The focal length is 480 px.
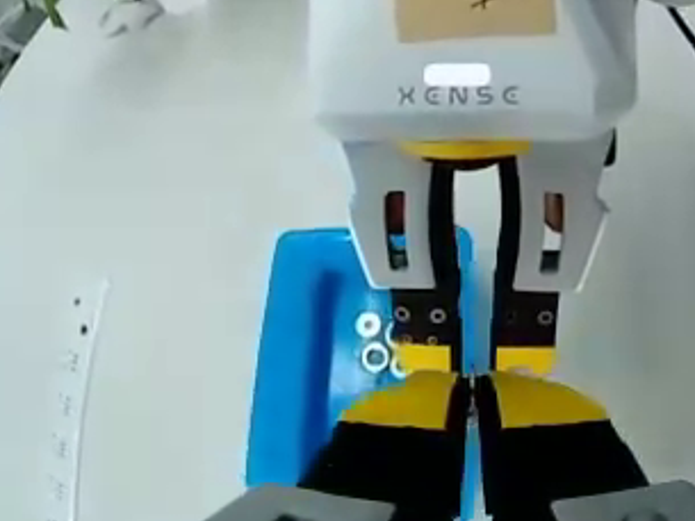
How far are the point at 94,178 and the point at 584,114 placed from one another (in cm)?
54.2

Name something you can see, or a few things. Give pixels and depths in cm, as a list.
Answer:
- container (301, 371): 30.8 cm

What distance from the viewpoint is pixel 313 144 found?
401mm

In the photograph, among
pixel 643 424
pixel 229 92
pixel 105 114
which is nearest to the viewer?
pixel 643 424

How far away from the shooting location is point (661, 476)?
0.704 ft

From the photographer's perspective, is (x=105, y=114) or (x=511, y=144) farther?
(x=105, y=114)

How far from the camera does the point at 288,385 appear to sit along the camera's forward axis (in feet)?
0.958

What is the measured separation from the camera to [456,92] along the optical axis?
0.068 metres

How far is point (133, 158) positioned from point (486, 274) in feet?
1.268

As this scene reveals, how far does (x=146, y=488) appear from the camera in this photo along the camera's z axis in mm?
322

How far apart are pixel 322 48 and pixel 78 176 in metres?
0.540

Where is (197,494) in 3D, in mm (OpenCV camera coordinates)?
(-116, 171, 308)

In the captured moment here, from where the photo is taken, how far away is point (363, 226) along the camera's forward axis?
6.28 inches

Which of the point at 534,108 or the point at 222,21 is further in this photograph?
the point at 222,21

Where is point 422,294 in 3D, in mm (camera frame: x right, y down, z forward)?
(25, 12, 163)

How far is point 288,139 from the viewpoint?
16.31 inches

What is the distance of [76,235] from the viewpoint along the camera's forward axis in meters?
0.463

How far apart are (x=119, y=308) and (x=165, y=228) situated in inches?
3.34
